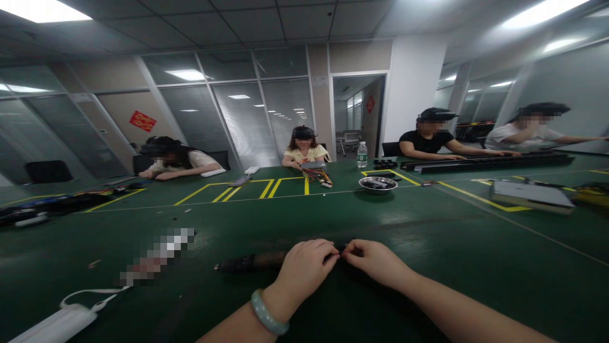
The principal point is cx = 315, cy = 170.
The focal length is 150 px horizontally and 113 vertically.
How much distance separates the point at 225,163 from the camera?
165.9 centimetres

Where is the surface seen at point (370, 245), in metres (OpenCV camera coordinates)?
(0.112, 0.203, 0.299)

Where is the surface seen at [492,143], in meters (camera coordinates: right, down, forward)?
(1.918, -0.391, 1.585)

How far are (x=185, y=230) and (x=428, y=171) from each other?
1.176 meters

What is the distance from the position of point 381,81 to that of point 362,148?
8.325 feet

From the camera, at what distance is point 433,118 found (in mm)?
1151

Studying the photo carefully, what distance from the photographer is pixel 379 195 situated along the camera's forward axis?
2.094ft

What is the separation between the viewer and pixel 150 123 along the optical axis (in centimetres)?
308.4

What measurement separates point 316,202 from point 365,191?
249 millimetres

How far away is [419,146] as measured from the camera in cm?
141.6

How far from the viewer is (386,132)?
2.927 metres

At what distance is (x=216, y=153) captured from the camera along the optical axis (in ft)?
5.275

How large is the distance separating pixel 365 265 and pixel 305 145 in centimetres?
121.4

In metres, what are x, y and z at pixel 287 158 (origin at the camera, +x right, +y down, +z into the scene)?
(-0.260, -0.142, 1.372)

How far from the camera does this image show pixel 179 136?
2962 millimetres

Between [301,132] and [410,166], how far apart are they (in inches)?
34.72

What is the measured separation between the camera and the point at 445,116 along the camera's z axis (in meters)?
1.131
